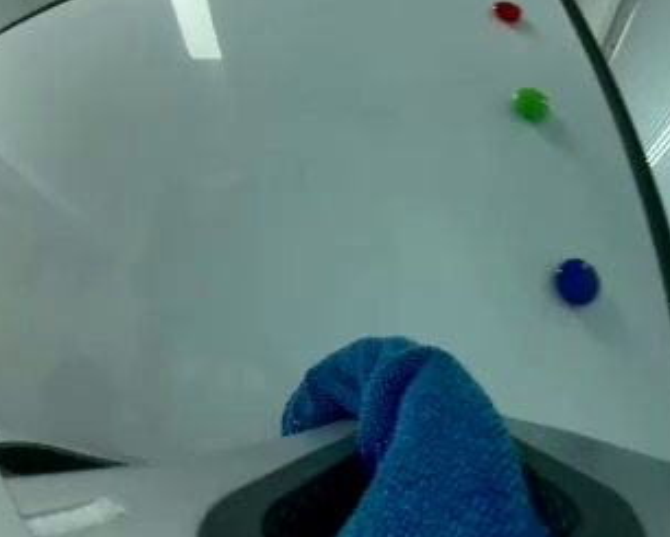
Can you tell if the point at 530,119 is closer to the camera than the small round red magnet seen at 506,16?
yes
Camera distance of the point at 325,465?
0.075 meters
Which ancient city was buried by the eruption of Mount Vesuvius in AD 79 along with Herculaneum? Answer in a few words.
Pompeii
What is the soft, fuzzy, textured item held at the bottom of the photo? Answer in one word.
Cloth
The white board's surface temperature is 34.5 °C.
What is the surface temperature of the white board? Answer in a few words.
34.5 °C
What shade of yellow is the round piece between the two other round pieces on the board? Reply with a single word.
Green
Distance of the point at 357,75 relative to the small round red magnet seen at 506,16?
0.189 meters
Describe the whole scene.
A gripper holds a blue cloth in front of a glossy white board with a dark edge. Three round magnets, coloured red, green and blue, sit along the right side of the board. A bright patch of light reflects near the top left.
